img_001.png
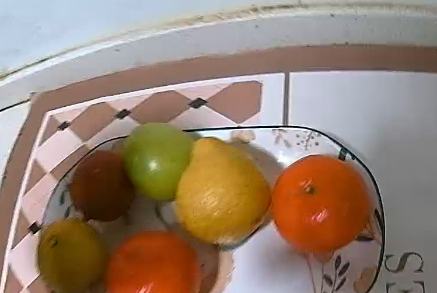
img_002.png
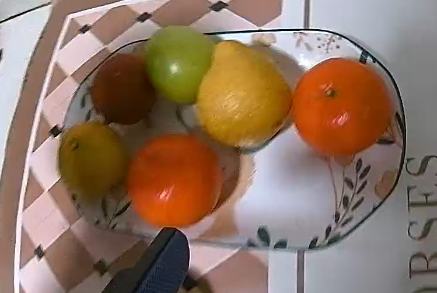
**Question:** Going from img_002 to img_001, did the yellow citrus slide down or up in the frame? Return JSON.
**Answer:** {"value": "down"}

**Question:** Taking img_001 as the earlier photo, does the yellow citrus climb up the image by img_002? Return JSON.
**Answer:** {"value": "yes"}

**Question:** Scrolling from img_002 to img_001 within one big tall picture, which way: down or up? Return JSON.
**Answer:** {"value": "up"}

